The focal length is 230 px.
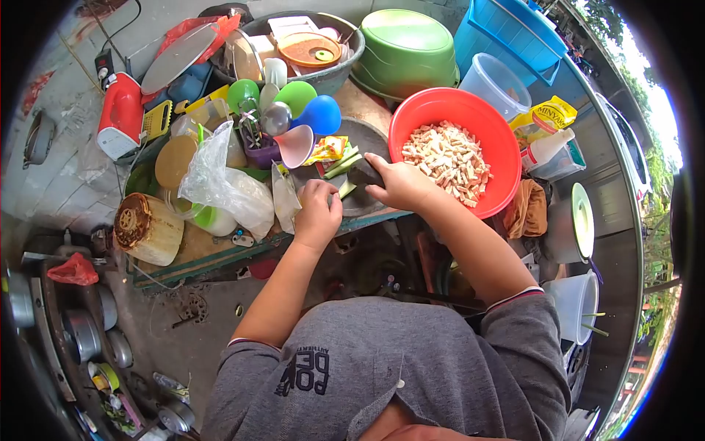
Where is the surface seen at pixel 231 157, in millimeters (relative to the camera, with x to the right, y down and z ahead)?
(-233, -140, 415)

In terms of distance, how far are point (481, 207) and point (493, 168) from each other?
0.435 feet

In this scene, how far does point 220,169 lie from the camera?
298 millimetres

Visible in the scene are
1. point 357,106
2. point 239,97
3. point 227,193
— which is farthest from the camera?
point 357,106

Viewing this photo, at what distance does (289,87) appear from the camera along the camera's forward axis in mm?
323

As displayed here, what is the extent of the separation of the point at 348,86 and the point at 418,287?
1.05m

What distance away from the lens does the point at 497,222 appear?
52.0 centimetres

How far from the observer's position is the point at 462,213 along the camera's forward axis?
0.28 m

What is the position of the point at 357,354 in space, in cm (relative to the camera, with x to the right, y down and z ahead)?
(1.5, 13.9, 21.6)

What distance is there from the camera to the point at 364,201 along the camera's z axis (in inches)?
17.82

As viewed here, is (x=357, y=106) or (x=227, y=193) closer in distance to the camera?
(x=227, y=193)

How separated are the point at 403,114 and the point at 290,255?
40.0 centimetres

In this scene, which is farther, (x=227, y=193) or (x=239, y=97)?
(x=239, y=97)

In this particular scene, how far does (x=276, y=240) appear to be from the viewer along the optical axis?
46.3cm

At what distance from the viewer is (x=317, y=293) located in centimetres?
130.1

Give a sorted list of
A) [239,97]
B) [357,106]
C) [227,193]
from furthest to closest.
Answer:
[357,106], [239,97], [227,193]

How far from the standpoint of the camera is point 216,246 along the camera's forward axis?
44.7 centimetres

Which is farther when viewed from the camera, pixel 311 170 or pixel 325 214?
pixel 311 170

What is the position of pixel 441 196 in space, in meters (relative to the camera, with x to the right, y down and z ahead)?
(0.138, -0.041, 0.297)

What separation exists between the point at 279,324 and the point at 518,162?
1.983ft

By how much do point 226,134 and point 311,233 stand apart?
19.6 cm

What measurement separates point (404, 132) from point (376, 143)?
9.1cm

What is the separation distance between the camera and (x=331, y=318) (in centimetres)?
25.7
